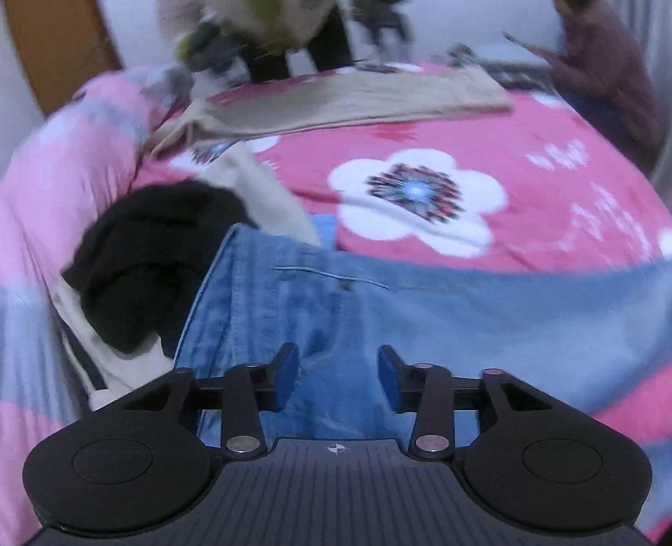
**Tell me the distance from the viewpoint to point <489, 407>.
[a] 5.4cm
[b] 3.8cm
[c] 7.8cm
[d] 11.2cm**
[c]

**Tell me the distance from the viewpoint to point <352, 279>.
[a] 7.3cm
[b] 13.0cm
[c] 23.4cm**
[c]

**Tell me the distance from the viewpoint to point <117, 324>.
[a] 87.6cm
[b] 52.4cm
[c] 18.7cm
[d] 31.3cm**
[c]

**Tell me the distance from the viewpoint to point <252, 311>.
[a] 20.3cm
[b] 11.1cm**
[a]

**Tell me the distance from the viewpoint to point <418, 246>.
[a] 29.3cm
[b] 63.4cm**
[a]

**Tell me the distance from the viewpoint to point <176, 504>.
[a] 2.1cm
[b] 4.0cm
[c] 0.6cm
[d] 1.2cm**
[b]

